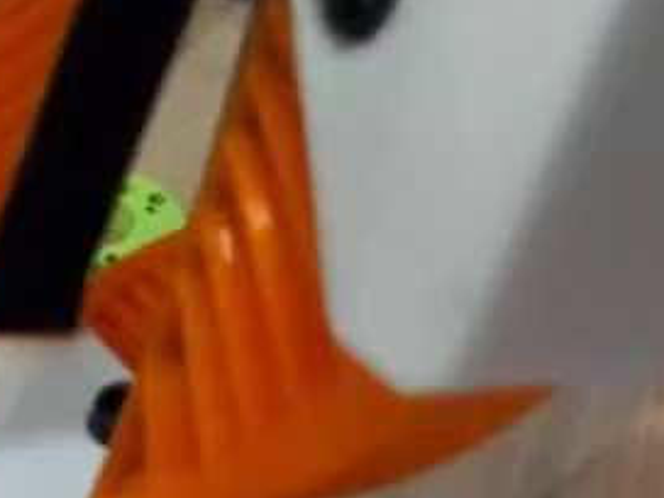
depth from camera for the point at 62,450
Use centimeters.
11.5 centimeters

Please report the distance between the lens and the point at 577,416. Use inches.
15.3 inches

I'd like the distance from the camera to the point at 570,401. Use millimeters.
394 millimeters

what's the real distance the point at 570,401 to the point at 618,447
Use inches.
1.0 inches

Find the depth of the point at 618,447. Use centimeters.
38.0 centimeters

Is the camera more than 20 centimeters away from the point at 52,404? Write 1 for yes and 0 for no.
0

